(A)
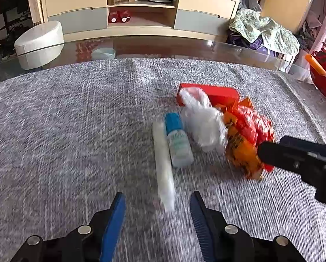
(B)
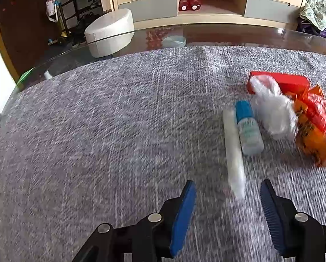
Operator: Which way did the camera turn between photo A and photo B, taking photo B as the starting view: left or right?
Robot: Right
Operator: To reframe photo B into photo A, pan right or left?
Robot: Right
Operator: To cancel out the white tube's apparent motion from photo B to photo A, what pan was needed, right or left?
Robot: Left
